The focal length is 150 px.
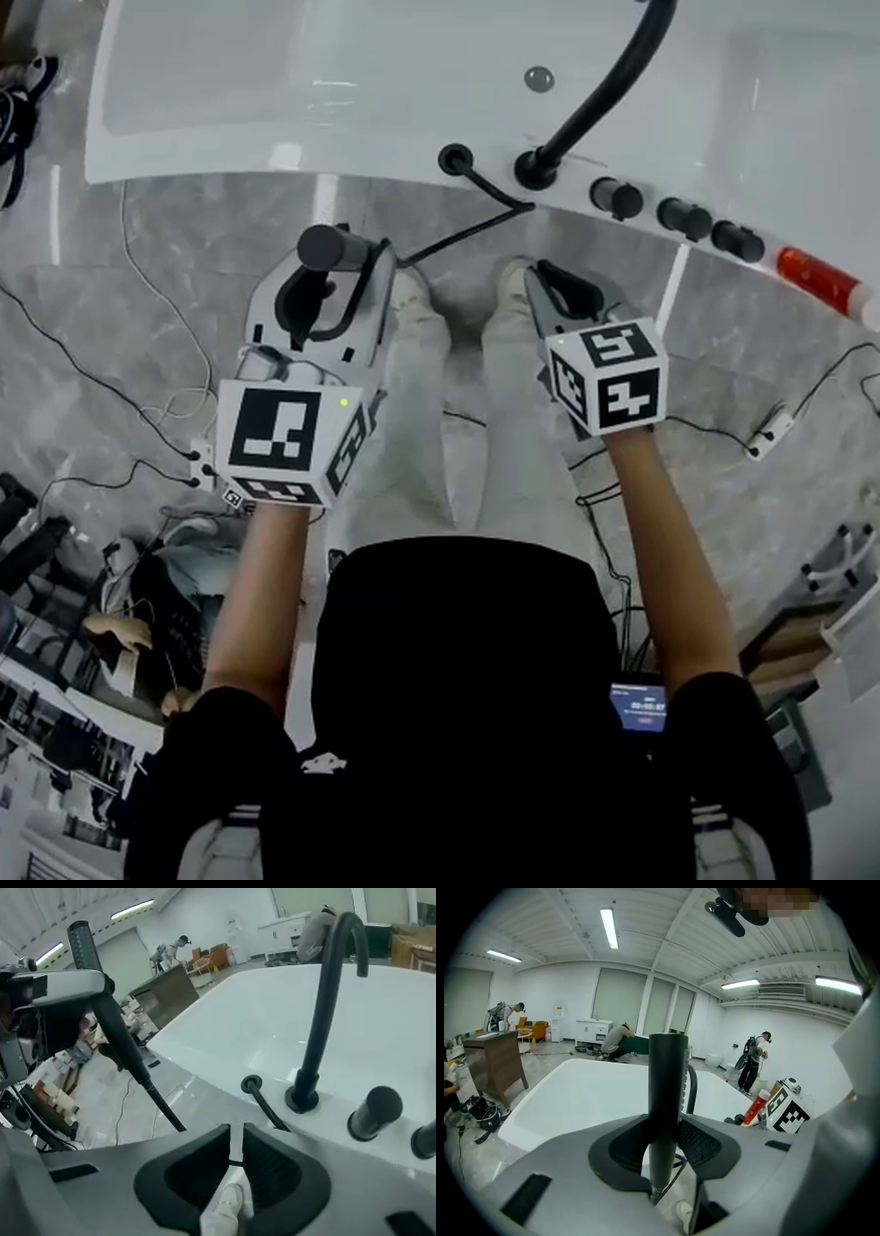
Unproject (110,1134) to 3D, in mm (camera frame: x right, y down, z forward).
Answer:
(-1058, 706, 1280)

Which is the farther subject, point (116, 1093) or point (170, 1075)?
point (116, 1093)

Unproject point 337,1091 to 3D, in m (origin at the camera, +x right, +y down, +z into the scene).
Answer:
(0.575, 0.153, 0.607)

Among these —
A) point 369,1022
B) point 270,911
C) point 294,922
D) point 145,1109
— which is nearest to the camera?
point 369,1022

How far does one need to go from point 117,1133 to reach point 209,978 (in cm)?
335.4

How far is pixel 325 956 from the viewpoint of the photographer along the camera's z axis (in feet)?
0.39

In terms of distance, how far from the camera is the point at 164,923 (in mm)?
4126

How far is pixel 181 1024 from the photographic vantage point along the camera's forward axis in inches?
29.57

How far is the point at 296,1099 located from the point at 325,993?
15.9 centimetres

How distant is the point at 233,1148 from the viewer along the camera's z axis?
76.4 cm

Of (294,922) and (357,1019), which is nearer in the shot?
(357,1019)

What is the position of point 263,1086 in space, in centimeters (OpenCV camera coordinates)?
(8.7, 4.7, 28.2)

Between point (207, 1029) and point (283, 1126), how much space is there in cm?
68.2

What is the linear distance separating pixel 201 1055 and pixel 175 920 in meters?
5.82

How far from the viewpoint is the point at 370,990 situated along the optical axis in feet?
1.40

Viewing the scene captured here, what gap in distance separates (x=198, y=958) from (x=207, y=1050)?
498.7cm

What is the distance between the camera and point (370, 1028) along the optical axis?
50.6 centimetres

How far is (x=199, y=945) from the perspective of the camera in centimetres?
413.0

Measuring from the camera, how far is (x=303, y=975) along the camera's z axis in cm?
62.3

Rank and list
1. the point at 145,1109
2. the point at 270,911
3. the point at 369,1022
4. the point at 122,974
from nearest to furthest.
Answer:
1. the point at 369,1022
2. the point at 145,1109
3. the point at 270,911
4. the point at 122,974

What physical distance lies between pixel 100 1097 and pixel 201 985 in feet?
9.39

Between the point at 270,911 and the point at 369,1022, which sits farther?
the point at 270,911

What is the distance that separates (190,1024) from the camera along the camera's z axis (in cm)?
77.2
